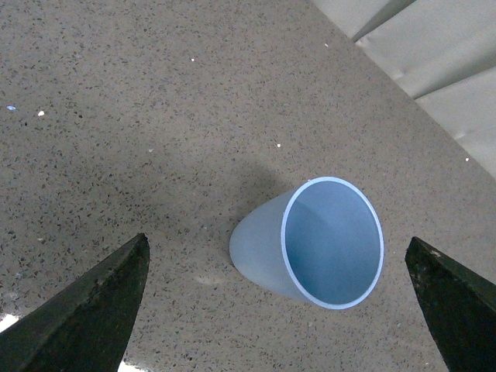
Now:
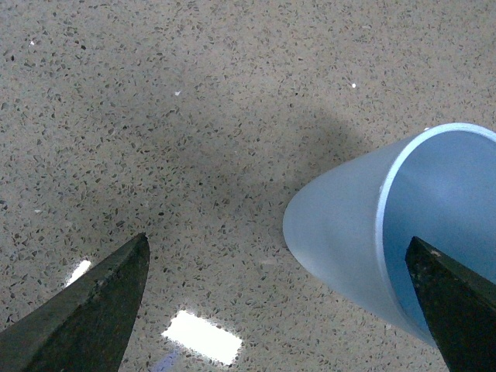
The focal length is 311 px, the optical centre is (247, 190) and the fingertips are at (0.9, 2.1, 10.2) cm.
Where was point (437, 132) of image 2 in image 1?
[314, 182]
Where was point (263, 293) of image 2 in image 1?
[215, 300]
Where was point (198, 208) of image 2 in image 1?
[165, 236]
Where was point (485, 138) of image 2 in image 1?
[345, 186]
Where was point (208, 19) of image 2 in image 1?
[173, 98]
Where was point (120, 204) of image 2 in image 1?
[106, 233]
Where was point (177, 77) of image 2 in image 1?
[151, 139]
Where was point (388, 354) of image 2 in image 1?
[311, 345]
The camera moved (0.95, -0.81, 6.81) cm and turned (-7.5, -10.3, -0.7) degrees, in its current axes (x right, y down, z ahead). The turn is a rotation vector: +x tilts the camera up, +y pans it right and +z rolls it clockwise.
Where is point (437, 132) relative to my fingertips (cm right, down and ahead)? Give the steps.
Same point in image 1: (314, 182)
Lens distortion: small
Without the rotation = (314, 182) rotated by (7.5, 10.3, 0.7) degrees = (377, 140)
Disparity in x = 377 - 437 = -60 px
Pixels from centre = 377 - 247 = 130 px
Depth = (focal length * move right - pixels from centre * move ahead) / disparity = (311 * 0.95 - 130 * 6.81) / (-60) = (295.45 - 885.3) / (-60) = -589.85 / (-60) = 9.8 cm
Right of the camera = (x - centre x) * depth / focal length = (437 - 247) * 9.8 / 311 = 6.0 cm
Down from the camera = (y - centre y) * depth / focal length = (132 - 190) * 9.8 / 311 = -1.8 cm
Offset = (right, down, depth) - fingertips = (6.0, -1.8, 9.8) - (0.9, 2.1, 10.2) = (5.1, -3.9, -0.4) cm
Between the fingers? no
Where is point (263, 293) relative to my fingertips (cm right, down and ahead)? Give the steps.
Same point in image 1: (215, 300)
Lens distortion: small
Without the rotation = (215, 300) rotated by (7.5, 10.3, 0.7) degrees = (270, 256)
Disparity in y = 256 - 293 = -37 px
Pixels from centre = 256 - 190 = 66 px
Depth = (focal length * move down - pixels from centre * move ahead) / disparity = (311 * (-0.81) - 66 * 6.81) / (-37) = (-251.91 - 449.46) / (-37) = -701.37 / (-37) = 19.0 cm
Right of the camera = (x - centre x) * depth / focal length = (263 - 247) * 19.0 / 311 = 1.0 cm
Down from the camera = (y - centre y) * depth / focal length = (293 - 190) * 19.0 / 311 = 6.3 cm
Offset = (right, down, depth) - fingertips = (1.0, 6.3, 19.0) - (0.9, 2.1, 10.2) = (0.1, 4.2, 8.8) cm
Between the fingers? no
